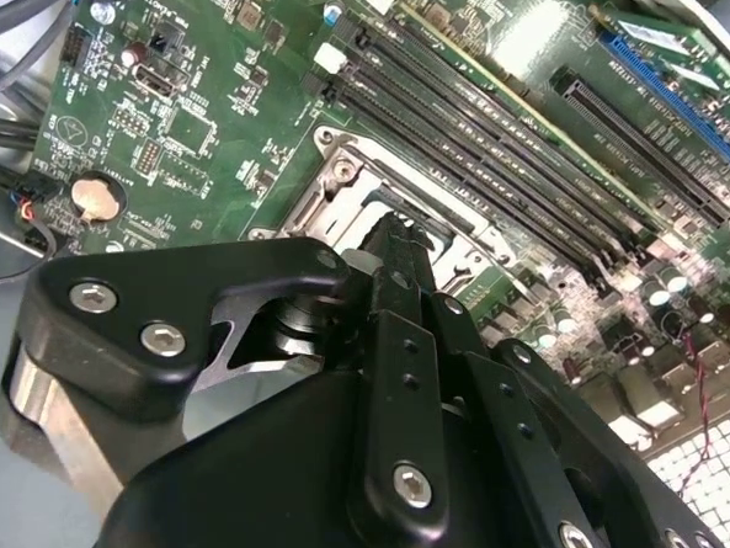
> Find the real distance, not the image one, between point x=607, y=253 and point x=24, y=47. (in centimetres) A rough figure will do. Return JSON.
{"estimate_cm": 25}
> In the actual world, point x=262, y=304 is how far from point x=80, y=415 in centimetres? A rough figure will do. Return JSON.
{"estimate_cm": 4}
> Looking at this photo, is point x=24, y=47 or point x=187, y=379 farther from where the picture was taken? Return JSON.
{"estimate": "point x=24, y=47"}
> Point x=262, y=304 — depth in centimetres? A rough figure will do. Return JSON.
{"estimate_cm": 10}
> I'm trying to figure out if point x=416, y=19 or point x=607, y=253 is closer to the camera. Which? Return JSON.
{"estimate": "point x=416, y=19"}
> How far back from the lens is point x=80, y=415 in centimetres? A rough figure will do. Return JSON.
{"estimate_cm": 7}
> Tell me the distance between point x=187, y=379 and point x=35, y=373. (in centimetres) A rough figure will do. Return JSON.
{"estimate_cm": 2}
